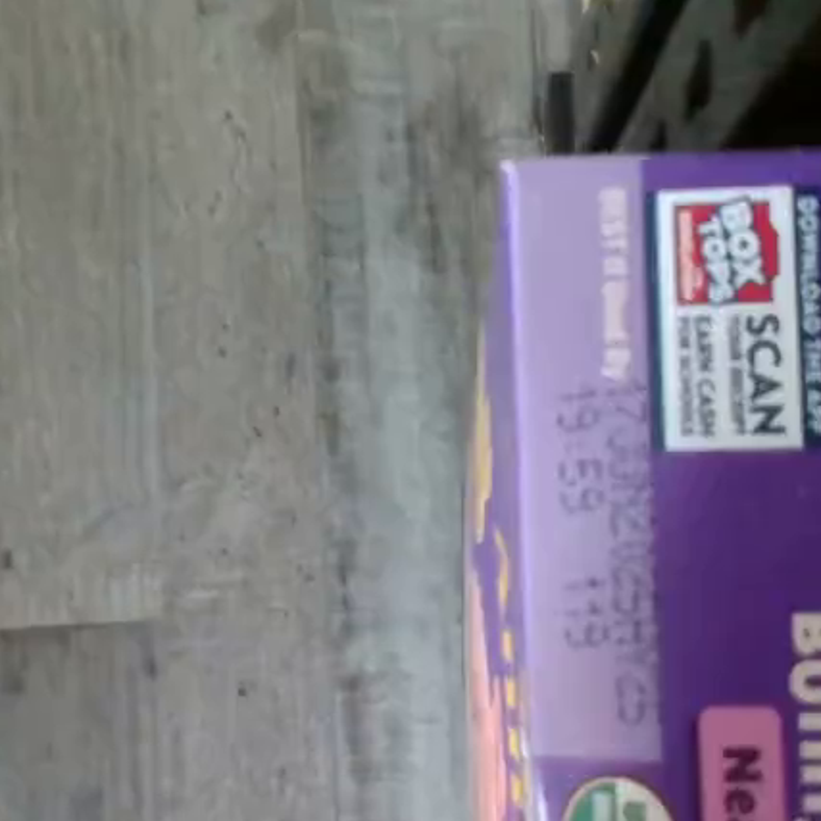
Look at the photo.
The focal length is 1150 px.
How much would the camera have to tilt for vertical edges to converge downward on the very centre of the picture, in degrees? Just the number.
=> 8
